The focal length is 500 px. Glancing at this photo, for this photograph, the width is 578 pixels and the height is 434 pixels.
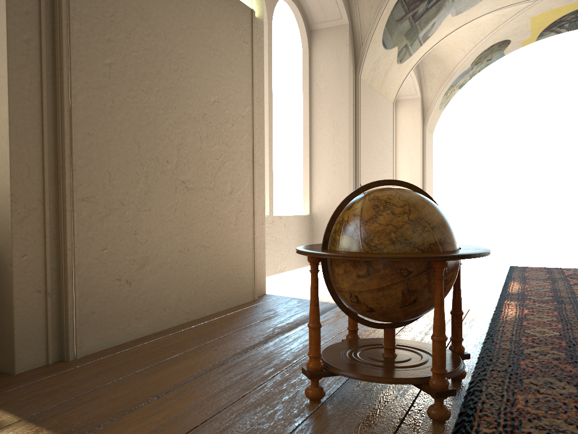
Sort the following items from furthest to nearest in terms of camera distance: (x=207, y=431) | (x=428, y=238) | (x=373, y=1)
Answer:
(x=373, y=1) > (x=428, y=238) > (x=207, y=431)

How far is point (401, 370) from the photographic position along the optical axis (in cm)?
310

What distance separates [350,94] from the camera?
35.6ft

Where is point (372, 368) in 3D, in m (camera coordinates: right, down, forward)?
(0.53, 0.89, 3.15)

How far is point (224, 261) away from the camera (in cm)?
627

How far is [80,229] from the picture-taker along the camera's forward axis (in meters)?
4.25

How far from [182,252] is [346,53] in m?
7.06

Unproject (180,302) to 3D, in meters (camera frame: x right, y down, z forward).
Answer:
(-1.18, 0.83, 5.48)

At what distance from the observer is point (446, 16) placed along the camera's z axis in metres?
12.9

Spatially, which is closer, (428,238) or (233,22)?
(428,238)

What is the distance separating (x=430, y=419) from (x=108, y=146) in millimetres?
3467

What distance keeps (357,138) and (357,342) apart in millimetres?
7987

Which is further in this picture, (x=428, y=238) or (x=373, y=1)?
(x=373, y=1)

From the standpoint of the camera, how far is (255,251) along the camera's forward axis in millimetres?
6957

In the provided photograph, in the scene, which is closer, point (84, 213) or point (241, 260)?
point (84, 213)

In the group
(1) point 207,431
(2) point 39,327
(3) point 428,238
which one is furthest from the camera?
(2) point 39,327

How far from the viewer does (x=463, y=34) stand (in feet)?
52.0

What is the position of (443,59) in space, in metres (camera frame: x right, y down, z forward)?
(5.21, -5.64, 16.83)

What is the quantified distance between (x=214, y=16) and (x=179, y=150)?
182 centimetres

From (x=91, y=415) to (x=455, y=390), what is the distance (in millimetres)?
2171

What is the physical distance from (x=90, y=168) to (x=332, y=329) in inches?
111

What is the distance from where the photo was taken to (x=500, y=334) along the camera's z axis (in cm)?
483

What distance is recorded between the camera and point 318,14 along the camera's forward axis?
425 inches
